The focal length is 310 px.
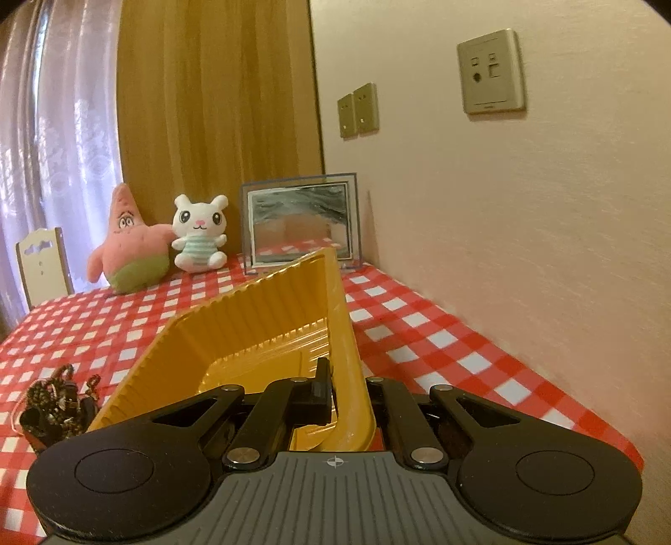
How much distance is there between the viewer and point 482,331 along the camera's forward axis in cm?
33.0

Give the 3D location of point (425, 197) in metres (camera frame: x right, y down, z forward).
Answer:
(0.121, -0.120, 0.389)

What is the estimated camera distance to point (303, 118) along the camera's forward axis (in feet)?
2.257

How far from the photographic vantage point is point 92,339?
402 millimetres

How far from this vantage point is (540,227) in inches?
8.98

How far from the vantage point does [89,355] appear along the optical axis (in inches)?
14.02

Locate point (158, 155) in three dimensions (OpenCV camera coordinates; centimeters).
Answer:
(-41.1, -31.0, 59.6)

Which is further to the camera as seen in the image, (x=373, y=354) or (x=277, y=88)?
(x=277, y=88)

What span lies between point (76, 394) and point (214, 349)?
0.176 m

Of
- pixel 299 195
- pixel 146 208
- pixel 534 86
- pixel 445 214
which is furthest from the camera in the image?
pixel 146 208

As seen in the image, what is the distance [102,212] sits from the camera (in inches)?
48.15

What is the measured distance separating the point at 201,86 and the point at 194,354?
637mm

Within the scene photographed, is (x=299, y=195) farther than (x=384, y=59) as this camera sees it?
Yes

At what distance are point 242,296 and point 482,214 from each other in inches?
10.25

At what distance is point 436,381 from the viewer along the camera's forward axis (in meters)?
0.269

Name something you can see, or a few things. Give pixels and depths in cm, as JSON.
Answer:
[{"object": "wall", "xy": [524, 231], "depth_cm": 24.7}]

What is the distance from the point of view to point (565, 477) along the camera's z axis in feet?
0.123

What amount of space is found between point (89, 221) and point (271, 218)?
4.349 feet
